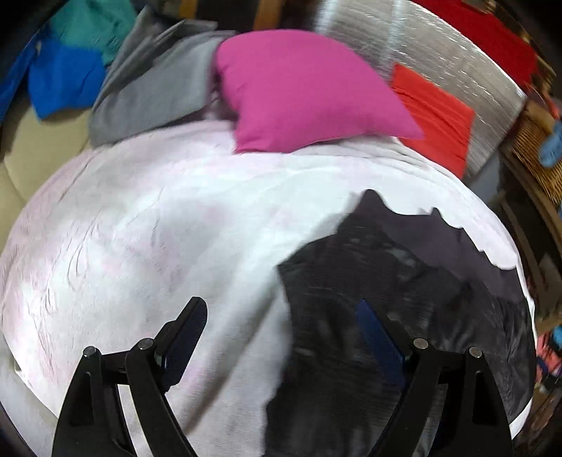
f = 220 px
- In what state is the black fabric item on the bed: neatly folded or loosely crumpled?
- The black fabric item is loosely crumpled.
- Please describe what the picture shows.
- The picture shows a bed with a pale, faintly patterned cover, on which lie dark and grey fabric items and colourful cushions, with two black gripper jaws in the foreground.
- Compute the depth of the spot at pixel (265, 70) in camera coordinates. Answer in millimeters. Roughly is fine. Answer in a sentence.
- The spot at pixel (265, 70) sits 293 mm from the camera.
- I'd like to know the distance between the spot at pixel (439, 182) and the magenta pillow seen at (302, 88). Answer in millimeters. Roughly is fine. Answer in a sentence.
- The magenta pillow seen at (302, 88) lies at a distance from the spot at pixel (439, 182) of about 437 mm.
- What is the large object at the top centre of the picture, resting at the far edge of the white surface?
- It is a bright magenta pillow.
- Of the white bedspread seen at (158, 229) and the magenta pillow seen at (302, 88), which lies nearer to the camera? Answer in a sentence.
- Measured from the camera, the closer of the white bedspread seen at (158, 229) and the magenta pillow seen at (302, 88) is the white bedspread.
